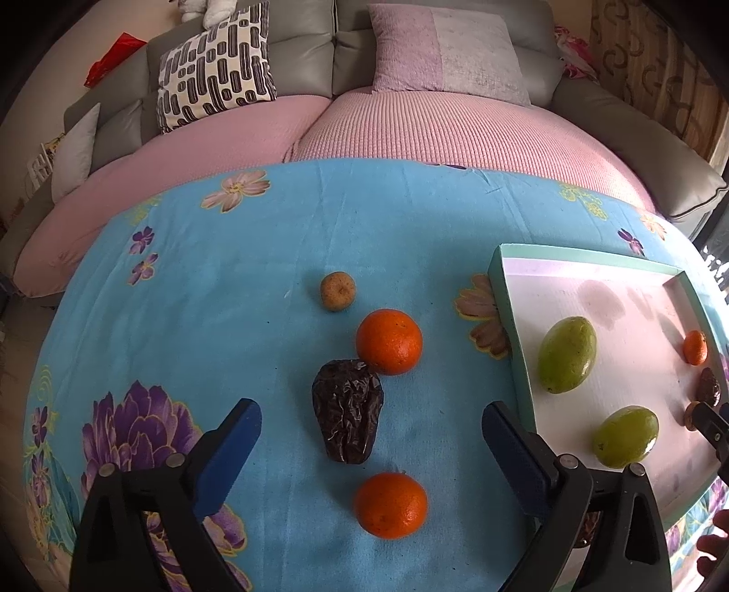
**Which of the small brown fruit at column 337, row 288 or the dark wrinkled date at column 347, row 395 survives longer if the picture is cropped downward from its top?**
the dark wrinkled date

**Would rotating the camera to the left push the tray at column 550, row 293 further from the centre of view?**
yes

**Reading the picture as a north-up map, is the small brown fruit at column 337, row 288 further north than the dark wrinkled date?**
yes

